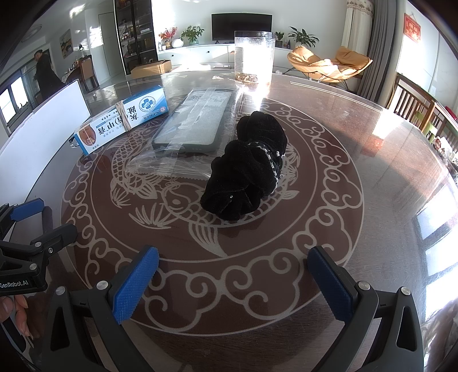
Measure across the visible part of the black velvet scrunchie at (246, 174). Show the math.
Real size ≈ 3.7 cm
Edges: (224, 153), (276, 188)
Apparent size = √((276 - 224)² + (188 - 153)²) = 63 px
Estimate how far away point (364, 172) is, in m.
0.169
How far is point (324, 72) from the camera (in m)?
1.221
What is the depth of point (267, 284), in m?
0.107
